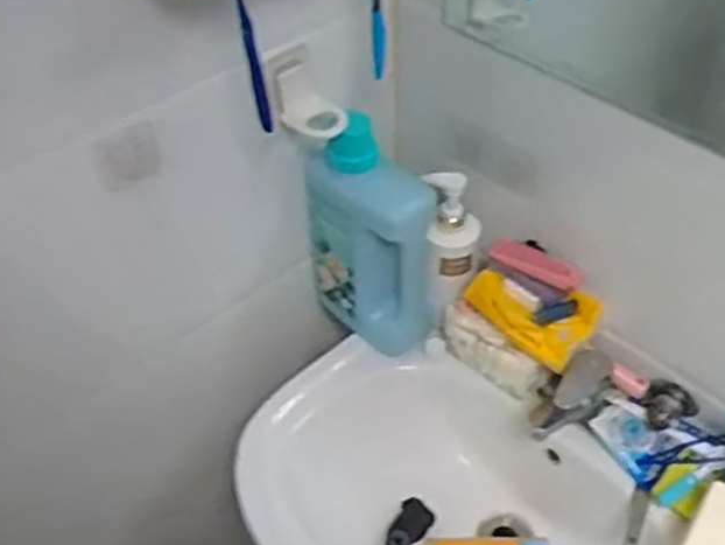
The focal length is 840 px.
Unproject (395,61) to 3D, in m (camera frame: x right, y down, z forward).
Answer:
(0.039, -0.247, 0.983)

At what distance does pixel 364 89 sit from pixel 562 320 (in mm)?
354

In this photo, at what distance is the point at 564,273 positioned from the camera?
3.109ft

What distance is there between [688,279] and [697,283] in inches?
0.43

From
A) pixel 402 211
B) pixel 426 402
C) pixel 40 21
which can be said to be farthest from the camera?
pixel 426 402

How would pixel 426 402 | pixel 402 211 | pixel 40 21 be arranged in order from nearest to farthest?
pixel 40 21 < pixel 402 211 < pixel 426 402

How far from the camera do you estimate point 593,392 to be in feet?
3.026

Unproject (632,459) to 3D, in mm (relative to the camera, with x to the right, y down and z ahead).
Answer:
(303, 210, 921)

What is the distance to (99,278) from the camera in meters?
0.933

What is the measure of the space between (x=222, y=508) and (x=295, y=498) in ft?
0.669

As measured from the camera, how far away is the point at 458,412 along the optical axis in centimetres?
102.9

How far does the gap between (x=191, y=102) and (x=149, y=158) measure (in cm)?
9.4

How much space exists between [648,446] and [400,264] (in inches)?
13.75

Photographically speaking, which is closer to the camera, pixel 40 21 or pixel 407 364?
pixel 40 21

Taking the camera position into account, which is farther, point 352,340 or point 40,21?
point 352,340

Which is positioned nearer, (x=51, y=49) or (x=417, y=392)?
(x=51, y=49)

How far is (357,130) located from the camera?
0.904 meters

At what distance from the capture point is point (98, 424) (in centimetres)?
104.1

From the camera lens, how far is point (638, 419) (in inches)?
37.11

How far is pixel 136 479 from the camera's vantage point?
3.555 feet

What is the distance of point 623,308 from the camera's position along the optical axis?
3.134ft

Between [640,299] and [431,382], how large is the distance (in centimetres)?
27.7

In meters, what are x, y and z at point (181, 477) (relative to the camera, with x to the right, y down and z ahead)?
(-0.235, 0.267, 1.104)
